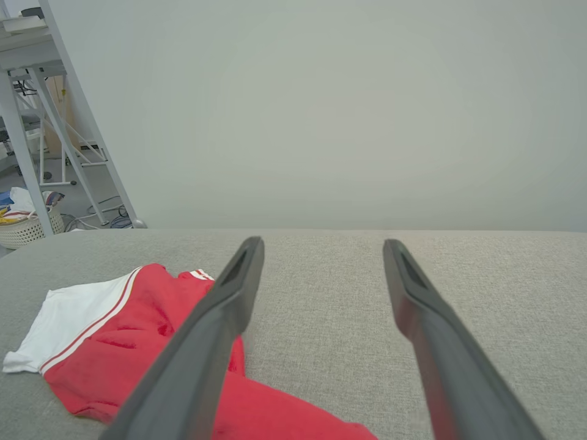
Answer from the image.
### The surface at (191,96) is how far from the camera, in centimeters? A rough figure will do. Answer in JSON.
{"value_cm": 65}

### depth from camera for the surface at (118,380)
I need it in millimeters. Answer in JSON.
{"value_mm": 240}

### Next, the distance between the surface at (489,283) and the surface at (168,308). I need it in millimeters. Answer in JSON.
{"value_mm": 341}

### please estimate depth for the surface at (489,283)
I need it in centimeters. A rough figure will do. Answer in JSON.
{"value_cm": 32}

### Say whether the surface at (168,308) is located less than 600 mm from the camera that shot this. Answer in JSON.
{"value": true}

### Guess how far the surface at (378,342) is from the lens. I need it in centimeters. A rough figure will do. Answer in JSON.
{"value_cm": 27}

